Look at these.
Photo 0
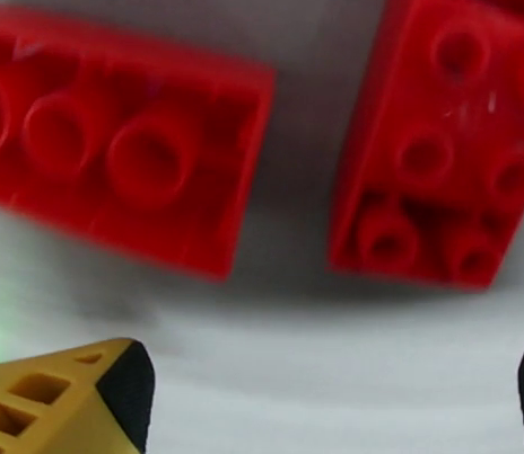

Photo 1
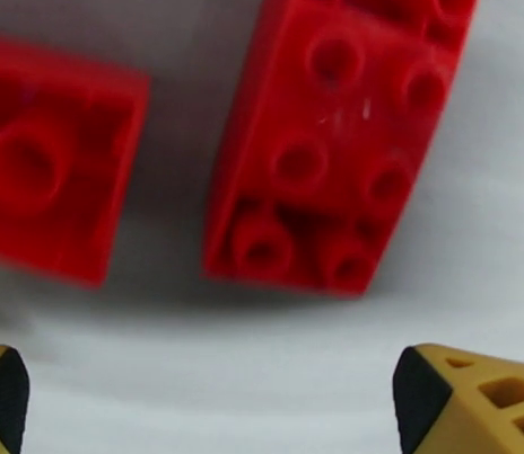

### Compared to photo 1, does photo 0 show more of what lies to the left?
yes

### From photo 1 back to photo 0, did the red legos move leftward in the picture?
no

